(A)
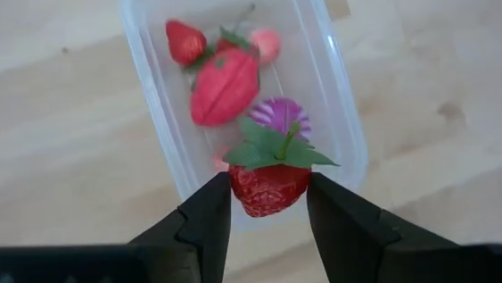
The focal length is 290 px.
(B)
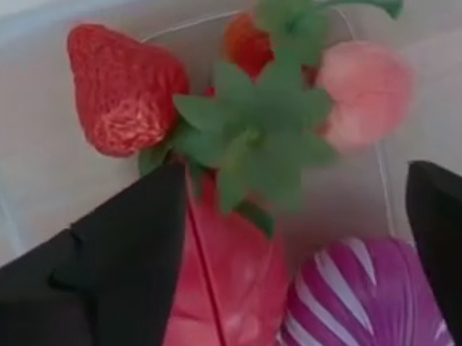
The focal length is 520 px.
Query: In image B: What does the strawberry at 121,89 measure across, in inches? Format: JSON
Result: {"result_in": 1.1}
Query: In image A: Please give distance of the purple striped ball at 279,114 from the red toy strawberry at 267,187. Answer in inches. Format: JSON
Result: {"result_in": 5.1}
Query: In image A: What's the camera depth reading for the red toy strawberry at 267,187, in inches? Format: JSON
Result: {"result_in": 4.0}
